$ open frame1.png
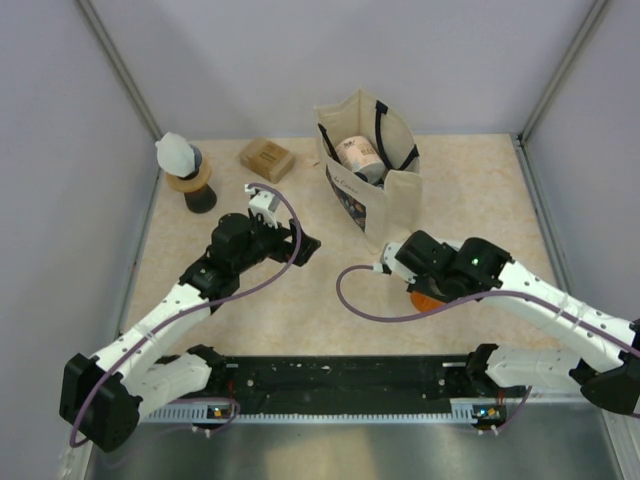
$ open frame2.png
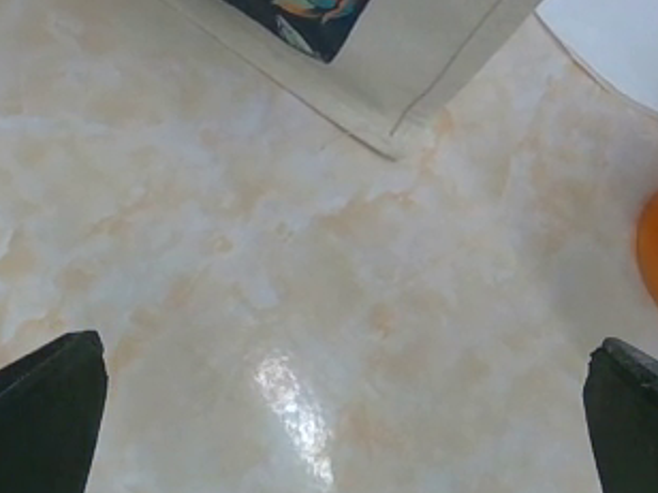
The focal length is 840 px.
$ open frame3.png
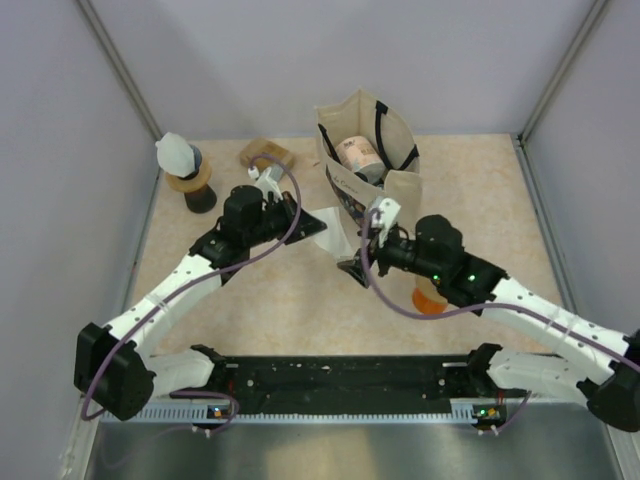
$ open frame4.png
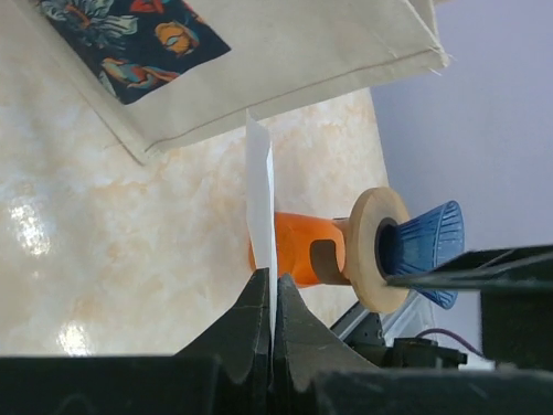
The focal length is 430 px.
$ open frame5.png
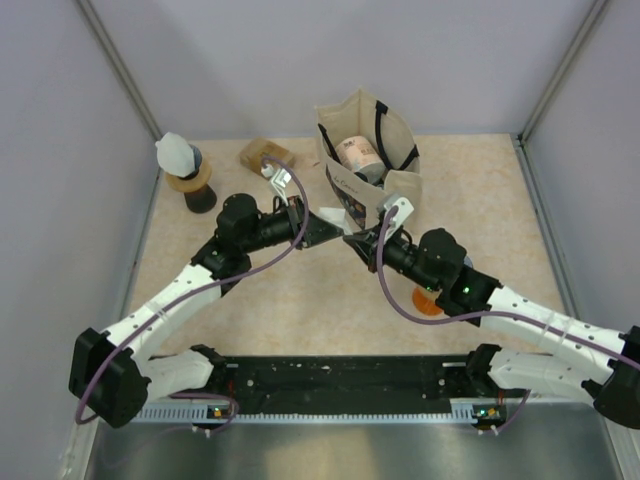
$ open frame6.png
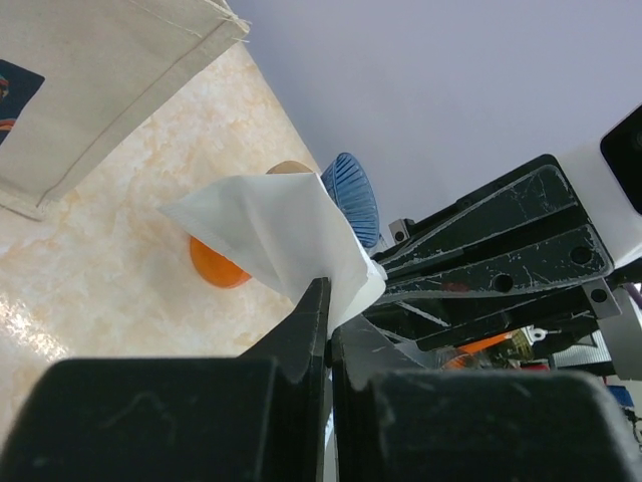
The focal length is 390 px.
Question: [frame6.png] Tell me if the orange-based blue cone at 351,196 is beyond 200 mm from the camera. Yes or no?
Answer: Yes

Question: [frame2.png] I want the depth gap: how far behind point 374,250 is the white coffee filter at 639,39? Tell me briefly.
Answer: Just about 108 mm.

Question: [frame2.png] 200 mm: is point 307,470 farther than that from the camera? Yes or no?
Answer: Yes

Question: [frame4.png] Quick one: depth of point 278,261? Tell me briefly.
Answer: Its depth is about 444 mm.

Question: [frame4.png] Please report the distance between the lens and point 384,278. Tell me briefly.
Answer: Roughly 396 mm.

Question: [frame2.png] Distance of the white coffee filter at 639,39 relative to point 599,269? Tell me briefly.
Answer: That's roughly 154 mm.

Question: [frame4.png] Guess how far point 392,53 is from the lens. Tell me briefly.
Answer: Looks like 224 mm.

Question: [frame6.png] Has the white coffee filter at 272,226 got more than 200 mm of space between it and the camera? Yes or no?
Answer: No

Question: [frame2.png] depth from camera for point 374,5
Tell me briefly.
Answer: About 328 mm from the camera.

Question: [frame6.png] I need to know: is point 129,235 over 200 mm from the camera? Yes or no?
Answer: Yes

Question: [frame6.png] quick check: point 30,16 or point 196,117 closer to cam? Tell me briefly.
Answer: Point 30,16 is nearer the lens.

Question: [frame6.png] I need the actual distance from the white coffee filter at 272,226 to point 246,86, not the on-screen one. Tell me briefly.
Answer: About 555 mm.

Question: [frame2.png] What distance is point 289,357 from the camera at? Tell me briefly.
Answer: Roughly 348 mm.

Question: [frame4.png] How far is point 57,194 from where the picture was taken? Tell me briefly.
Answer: 313 mm from the camera.

